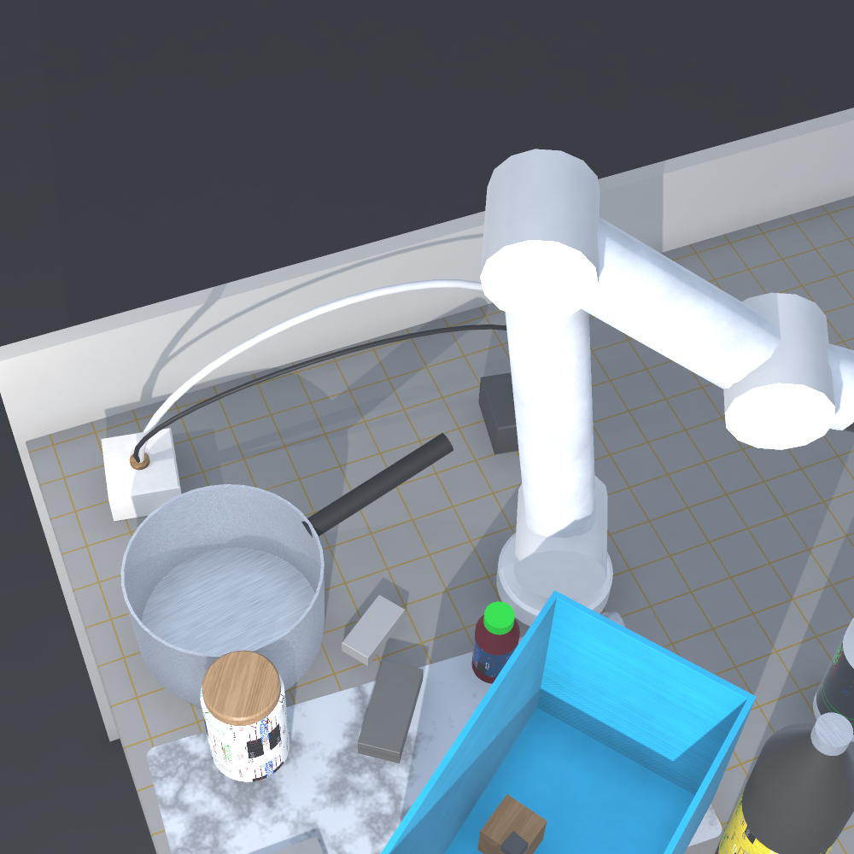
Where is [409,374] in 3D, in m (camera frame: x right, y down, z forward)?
(-0.021, -0.062, 1.833)

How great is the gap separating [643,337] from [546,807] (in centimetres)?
50.4

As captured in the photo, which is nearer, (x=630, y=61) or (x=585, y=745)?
(x=585, y=745)

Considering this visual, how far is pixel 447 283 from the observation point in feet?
5.063

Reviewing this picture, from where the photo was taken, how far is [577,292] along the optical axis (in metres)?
1.220

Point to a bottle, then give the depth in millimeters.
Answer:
[796,792], 1259 millimeters

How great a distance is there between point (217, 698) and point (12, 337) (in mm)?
1589

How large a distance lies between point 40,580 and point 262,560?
990mm

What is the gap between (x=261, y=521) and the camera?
5.352 feet

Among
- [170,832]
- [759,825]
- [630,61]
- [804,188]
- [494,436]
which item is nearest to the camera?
[759,825]

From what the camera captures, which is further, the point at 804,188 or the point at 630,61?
the point at 630,61

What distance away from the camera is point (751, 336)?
129.0 cm

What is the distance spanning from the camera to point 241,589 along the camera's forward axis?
5.400 ft

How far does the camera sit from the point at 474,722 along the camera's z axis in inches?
52.09

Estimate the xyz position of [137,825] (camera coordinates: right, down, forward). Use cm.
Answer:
(-42.8, 58.9, 229.3)

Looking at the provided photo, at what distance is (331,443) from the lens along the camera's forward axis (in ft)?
5.805

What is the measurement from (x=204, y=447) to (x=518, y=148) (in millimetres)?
1608

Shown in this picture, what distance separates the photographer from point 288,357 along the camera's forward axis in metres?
1.830

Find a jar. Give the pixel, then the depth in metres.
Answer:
(245, 716), 1.415 metres
